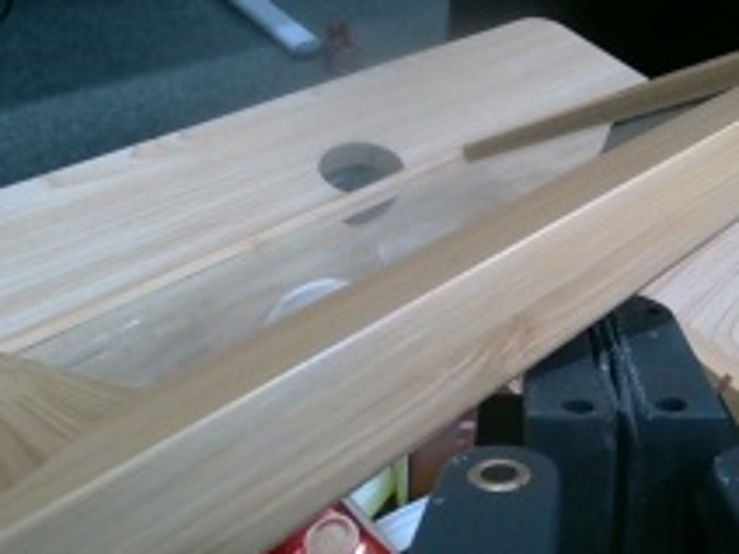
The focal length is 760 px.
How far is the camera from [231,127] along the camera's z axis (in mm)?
483

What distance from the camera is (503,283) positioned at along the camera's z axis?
0.268 feet

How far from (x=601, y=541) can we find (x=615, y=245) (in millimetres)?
35

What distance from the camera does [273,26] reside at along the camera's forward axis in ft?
5.926

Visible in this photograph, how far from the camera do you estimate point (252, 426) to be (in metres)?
0.070

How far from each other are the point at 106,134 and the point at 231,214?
121.2 centimetres

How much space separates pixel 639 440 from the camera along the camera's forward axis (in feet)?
0.243

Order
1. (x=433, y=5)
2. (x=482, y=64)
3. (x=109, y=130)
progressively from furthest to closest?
(x=433, y=5) → (x=109, y=130) → (x=482, y=64)

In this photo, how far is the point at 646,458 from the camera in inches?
2.92

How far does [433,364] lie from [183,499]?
0.088 ft

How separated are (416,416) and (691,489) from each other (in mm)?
30

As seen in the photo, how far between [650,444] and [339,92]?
46.6cm

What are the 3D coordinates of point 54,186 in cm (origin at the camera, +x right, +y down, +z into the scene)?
(-16.2, -4.7, 43.8)

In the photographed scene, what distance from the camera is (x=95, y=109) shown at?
1.596 m

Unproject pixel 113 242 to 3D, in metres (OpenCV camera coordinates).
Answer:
(-0.125, -0.017, 0.411)

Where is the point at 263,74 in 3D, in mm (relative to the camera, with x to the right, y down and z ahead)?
(-218, -433, 1719)

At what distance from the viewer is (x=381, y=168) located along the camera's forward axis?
462 mm

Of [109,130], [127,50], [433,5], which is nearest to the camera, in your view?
[109,130]

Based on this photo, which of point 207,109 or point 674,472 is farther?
point 207,109

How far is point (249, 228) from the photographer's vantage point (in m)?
0.422

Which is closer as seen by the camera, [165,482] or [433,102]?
[165,482]

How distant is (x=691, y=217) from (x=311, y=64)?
1.737 m

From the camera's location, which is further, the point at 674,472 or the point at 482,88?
the point at 482,88
